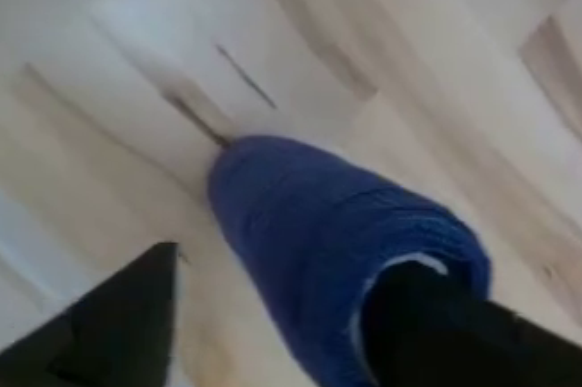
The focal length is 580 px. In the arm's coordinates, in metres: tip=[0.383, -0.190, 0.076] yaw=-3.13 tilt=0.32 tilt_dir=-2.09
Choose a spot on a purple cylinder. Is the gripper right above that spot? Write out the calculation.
Purple cylinder: at (331, 263)
Spot straight below the gripper: (271, 264)
Error right in the picture ≈ 0.005 m
Error up in the picture ≈ 0.005 m
Picture right, in the arm's axes = (cos(yaw), sin(yaw)) = (cos(-3.13), sin(-3.13)) = (-1.000, -0.012)
Picture up, in the arm's axes = (-sin(yaw), cos(yaw)) = (0.012, -1.000)
Move = error right · picture right + error up · picture up = 0.005 · (-1.000, -0.012) + 0.005 · (0.012, -1.000) = (-0.005, -0.005) m
Target = tip + move = (0.383, -0.190) + (-0.005, -0.005) = (0.378, -0.195) m
Distance to move = √((-0.005)² + (-0.005)²) = 0.007 m
Lined up (within 0.02 m)? 0.007 < 0.02, so yes
